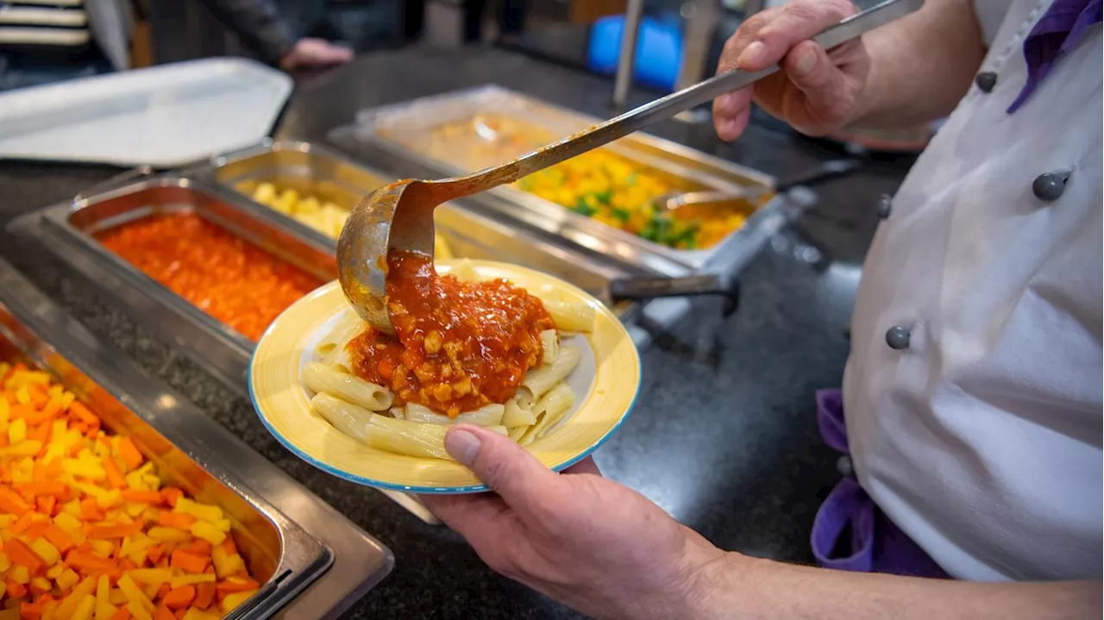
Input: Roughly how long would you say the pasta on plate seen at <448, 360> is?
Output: Roughly 17.9 cm at its longest.
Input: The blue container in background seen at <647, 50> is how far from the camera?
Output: About 141.3 cm from the camera.
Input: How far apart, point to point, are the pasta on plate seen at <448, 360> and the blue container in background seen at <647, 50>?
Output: Best guess: 105.5 cm.
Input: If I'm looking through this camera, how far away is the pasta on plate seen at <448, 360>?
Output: About 49.5 cm from the camera.
